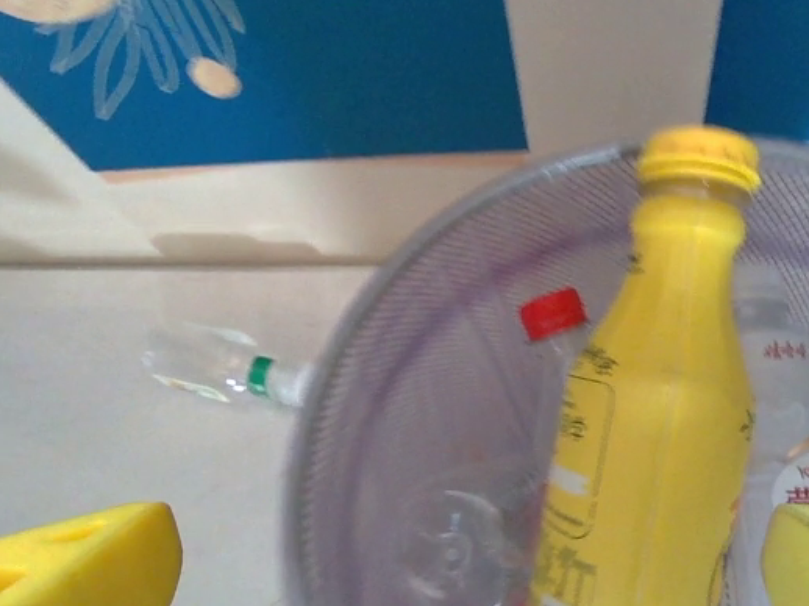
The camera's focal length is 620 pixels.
The red cap at x=550, y=314 lands on which side, right or left, if the image is flipped top-to-bottom?
=> Right
Sweeping your eyes across this photo in one direction, from which side, left or right, should you start so that the red cap at x=550, y=314 is seen before the white cap at x=755, y=280?
=> Left
